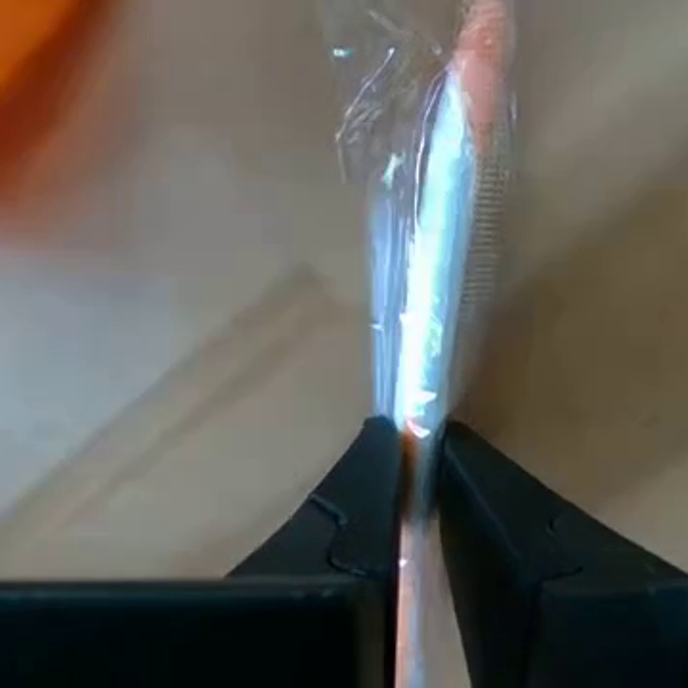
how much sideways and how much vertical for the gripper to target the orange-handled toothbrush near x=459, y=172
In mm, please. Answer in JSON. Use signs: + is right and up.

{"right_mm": 5, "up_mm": 48}

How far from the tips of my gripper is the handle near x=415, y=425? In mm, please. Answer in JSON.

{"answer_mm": 12}

